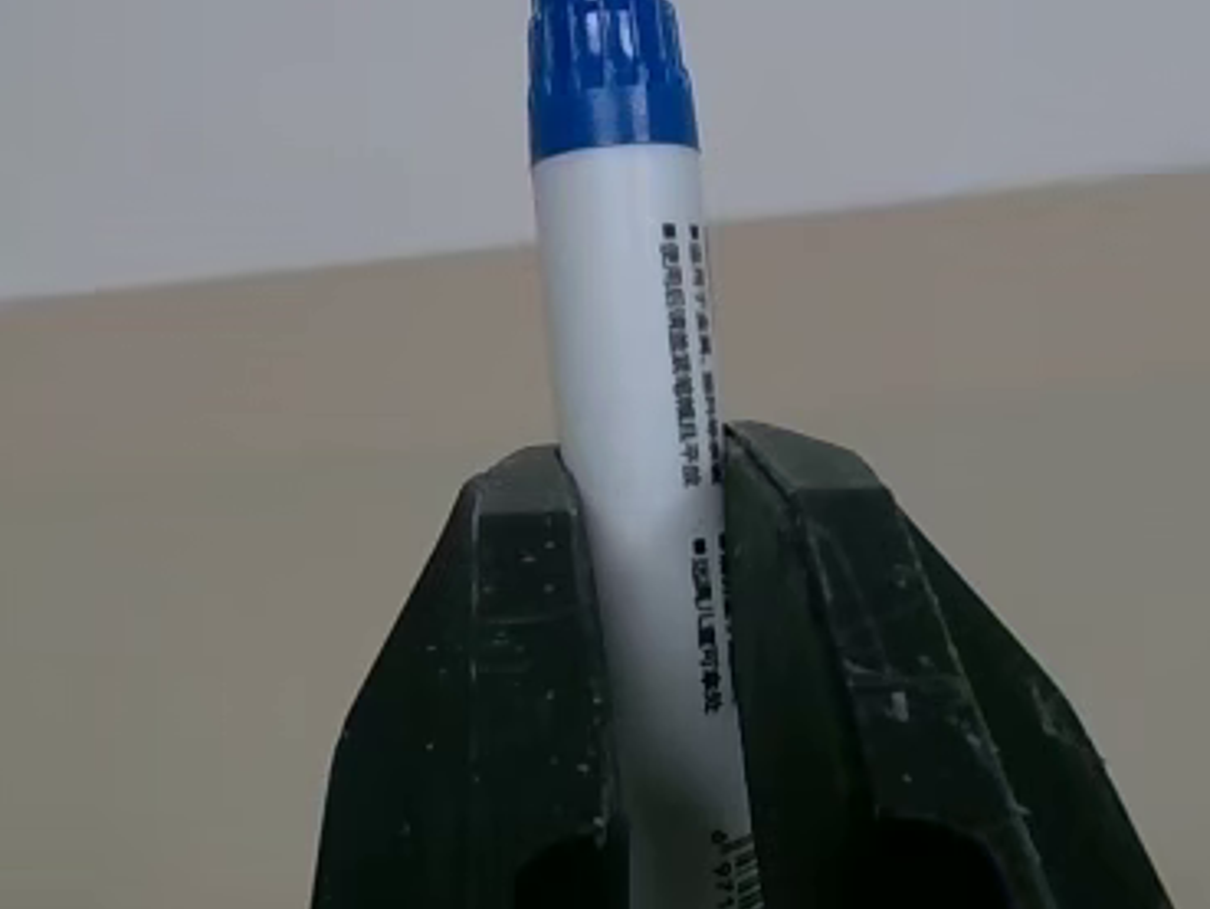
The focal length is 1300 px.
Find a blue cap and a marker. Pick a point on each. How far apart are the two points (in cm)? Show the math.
Blue cap: pixel (605, 50), depth ~ 9.3 cm
Marker: pixel (614, 116), depth ~ 9.2 cm
Gap in the image plane ~ 0.5 cm
Depth gap = 9.3 - 9.2 = 0.1 cm
Straight-line distance = sqrt(gap in the image plane**2 + depth gap**2) = sqrt(0.5**2 + 0.1**2) = 0.5 cm
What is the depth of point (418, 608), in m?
0.073
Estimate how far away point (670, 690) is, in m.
0.089
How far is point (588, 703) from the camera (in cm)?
6.6
